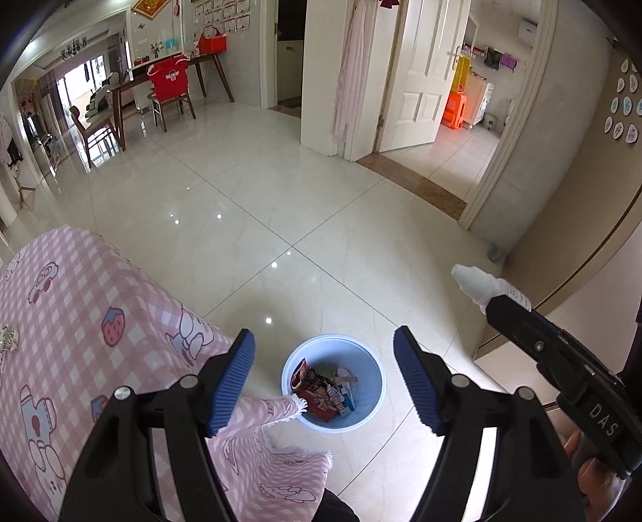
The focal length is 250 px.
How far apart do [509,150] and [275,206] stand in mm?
1186

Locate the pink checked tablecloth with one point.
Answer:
[80,305]

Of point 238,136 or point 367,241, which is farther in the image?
point 238,136

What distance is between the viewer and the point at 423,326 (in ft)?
2.887

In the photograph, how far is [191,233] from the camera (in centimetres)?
106.2

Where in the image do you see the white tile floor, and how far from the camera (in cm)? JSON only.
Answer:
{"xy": [281, 193], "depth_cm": 126.2}

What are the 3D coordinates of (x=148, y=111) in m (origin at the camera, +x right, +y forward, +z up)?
(-2.530, 2.335, 2.271)

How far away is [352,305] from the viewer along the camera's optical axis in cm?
91.6

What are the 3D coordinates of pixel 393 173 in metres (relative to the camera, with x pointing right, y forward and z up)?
(0.447, 1.465, 0.607)

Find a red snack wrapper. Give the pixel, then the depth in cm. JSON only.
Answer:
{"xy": [311, 396], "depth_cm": 65.2}

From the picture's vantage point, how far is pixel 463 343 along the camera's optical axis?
0.843 meters

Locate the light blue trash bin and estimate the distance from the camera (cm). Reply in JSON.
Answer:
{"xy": [371, 382], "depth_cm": 59.3}

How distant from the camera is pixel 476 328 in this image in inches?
34.74

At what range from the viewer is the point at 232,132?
5.654 feet

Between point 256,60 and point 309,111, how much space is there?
116.5 cm

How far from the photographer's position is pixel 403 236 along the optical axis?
1.142m

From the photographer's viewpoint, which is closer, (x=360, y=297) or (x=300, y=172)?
(x=360, y=297)

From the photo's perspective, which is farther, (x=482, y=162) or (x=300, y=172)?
(x=482, y=162)

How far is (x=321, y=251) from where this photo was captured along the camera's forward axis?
1.049 m

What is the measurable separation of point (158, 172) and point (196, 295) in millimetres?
1154

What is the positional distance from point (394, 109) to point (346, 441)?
178.6 cm
